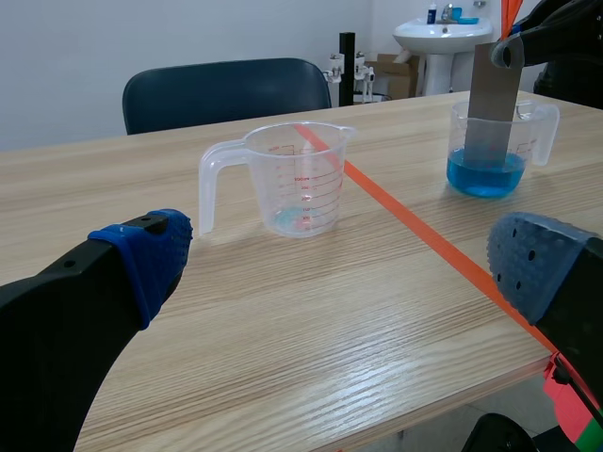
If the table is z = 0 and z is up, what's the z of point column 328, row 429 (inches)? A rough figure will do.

0

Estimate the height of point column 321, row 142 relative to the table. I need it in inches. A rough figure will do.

3

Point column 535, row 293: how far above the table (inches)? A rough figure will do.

5

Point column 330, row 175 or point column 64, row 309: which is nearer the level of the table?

point column 330, row 175

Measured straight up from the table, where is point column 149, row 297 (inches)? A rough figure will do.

5

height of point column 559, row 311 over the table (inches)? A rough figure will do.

5

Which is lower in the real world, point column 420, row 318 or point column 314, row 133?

point column 420, row 318

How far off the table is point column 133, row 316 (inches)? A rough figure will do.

5

